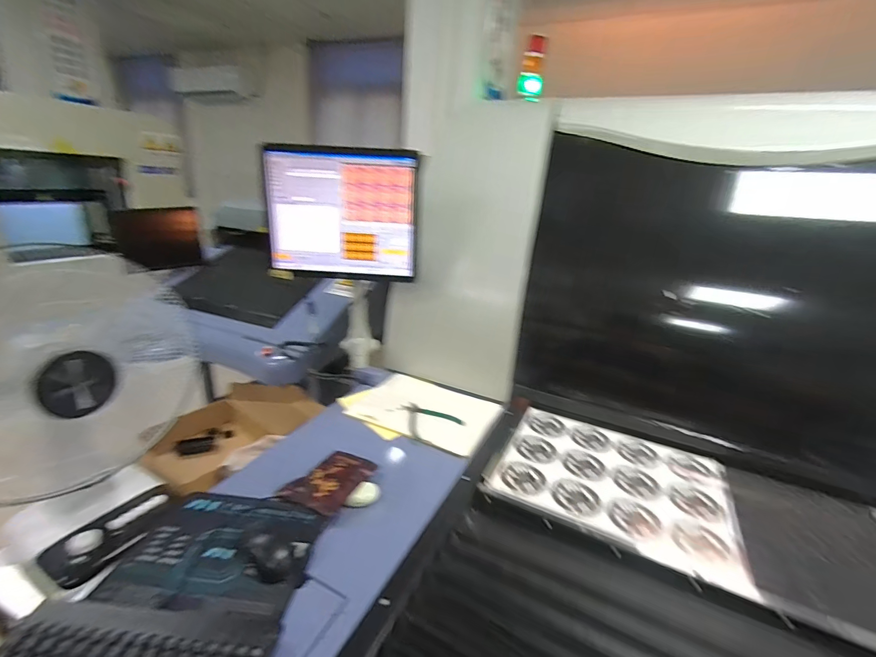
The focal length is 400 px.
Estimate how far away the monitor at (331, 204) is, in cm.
97.7
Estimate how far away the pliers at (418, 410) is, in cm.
94.4
